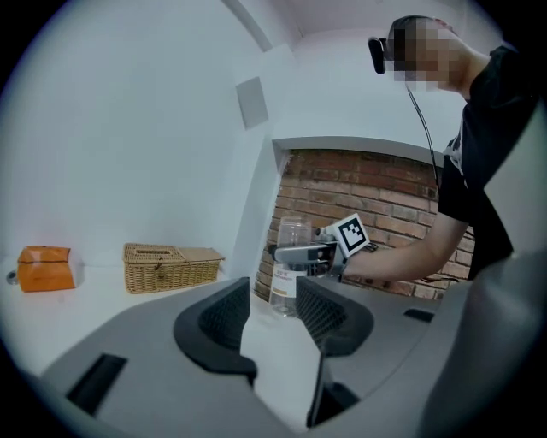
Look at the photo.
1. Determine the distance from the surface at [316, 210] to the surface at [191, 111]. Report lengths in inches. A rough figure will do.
around 26 in
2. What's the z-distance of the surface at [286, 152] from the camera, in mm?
around 667 mm
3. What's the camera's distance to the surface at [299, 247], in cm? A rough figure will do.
around 22 cm
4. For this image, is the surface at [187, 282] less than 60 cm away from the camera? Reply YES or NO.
YES
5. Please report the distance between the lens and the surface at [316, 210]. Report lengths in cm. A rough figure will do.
around 57 cm
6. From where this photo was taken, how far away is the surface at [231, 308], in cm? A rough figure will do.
around 7 cm
